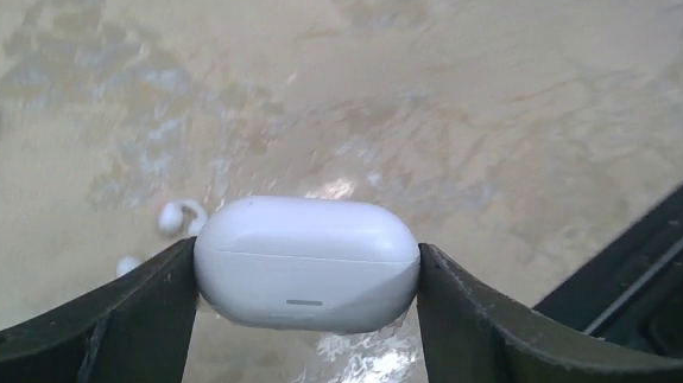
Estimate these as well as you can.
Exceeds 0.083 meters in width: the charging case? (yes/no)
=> no
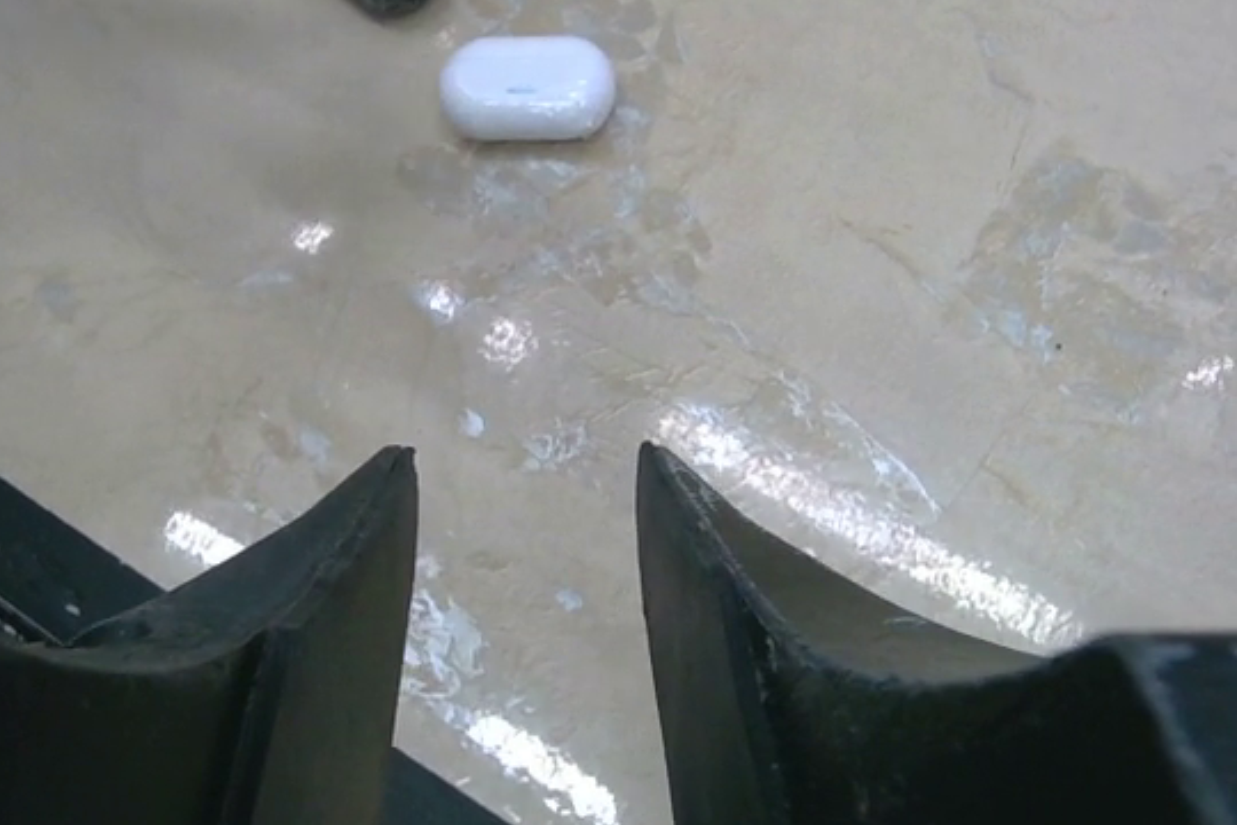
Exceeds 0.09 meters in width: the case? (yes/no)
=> no
